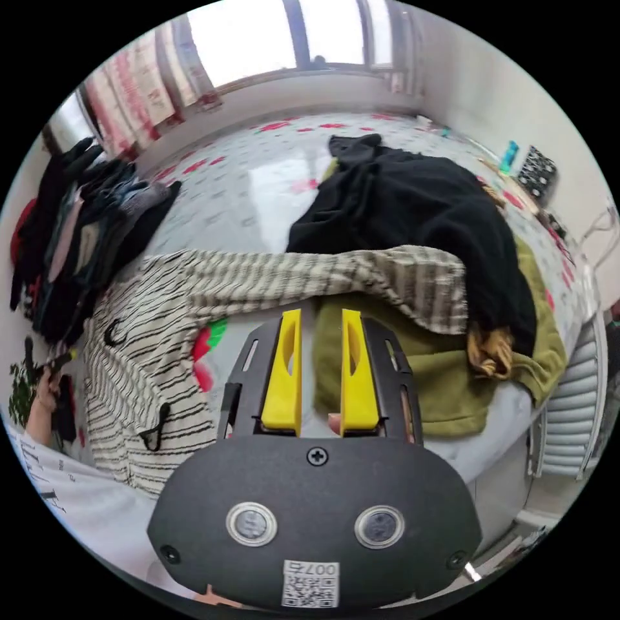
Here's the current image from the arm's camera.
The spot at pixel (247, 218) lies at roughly 36 centimetres from the camera.
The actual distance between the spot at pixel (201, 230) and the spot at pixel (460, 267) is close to 52 centimetres.
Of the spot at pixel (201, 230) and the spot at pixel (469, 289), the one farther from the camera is the spot at pixel (201, 230).
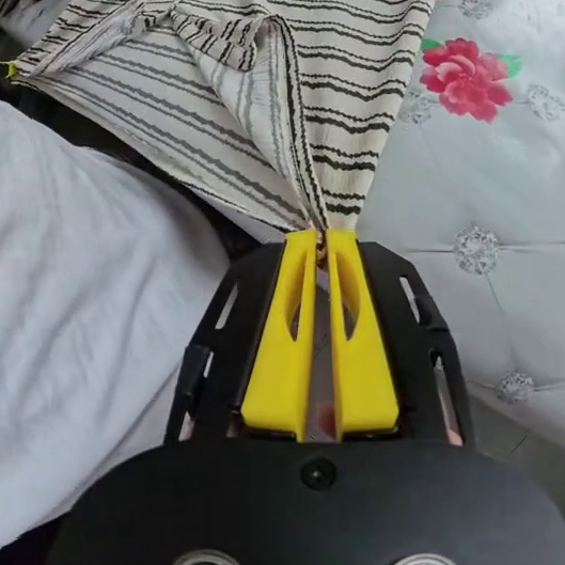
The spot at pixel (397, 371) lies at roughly 7 centimetres from the camera.
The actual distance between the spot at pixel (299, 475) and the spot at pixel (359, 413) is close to 2 centimetres.
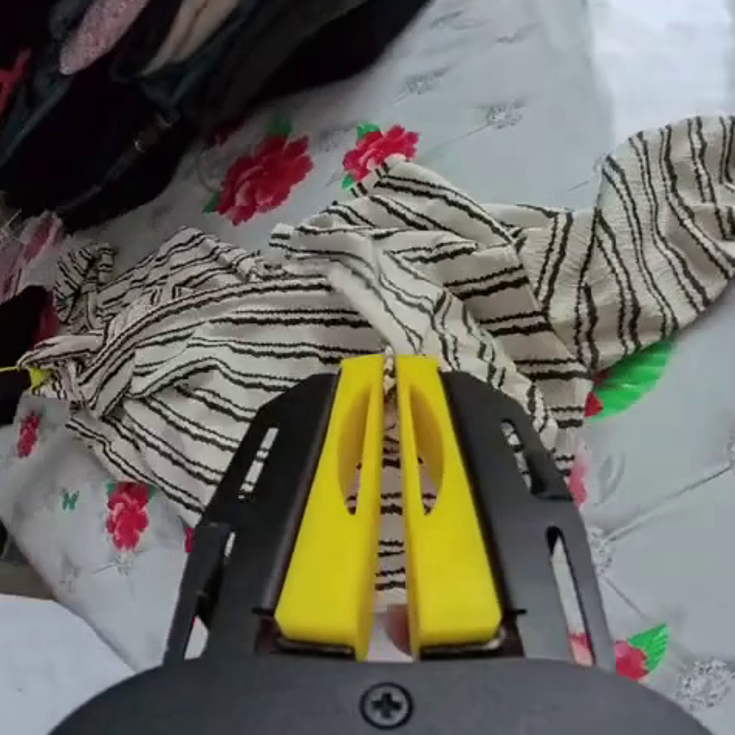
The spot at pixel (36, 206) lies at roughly 62 centimetres from the camera.
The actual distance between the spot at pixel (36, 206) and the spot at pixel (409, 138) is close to 68 centimetres.
